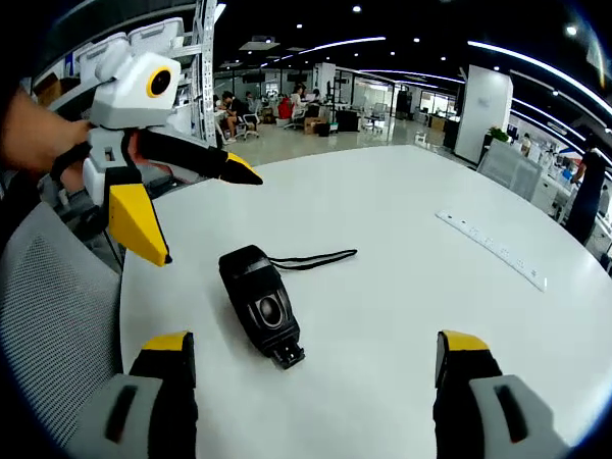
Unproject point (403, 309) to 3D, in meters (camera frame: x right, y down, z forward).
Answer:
(0.110, 0.091, 0.216)

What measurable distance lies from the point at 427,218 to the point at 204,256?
15.74 inches

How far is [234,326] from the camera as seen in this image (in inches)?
7.99

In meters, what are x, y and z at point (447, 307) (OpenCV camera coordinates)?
(0.172, 0.096, 0.211)

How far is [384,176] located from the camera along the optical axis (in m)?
0.541

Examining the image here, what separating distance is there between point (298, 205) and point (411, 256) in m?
0.223

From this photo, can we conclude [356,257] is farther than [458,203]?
No

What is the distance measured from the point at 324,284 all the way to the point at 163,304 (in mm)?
208

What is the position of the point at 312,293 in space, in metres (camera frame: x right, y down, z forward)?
(0.007, 0.074, 0.241)

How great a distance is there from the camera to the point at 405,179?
0.537 metres

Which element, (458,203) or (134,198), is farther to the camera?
(458,203)

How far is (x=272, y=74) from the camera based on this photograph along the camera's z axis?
5.079 m

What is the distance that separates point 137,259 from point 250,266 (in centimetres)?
26.9

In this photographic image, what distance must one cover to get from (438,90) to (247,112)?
196.81 inches

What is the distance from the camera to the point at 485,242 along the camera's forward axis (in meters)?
0.309

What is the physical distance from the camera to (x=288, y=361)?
0.163 m

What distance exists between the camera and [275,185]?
486 mm

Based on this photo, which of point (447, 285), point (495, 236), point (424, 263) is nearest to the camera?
point (447, 285)

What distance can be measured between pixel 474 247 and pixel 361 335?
0.280 m

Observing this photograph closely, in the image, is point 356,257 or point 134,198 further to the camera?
point 356,257

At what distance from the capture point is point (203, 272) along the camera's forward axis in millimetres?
265

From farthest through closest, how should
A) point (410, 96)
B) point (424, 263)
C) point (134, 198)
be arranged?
point (410, 96) > point (424, 263) > point (134, 198)

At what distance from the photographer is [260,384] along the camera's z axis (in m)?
0.154
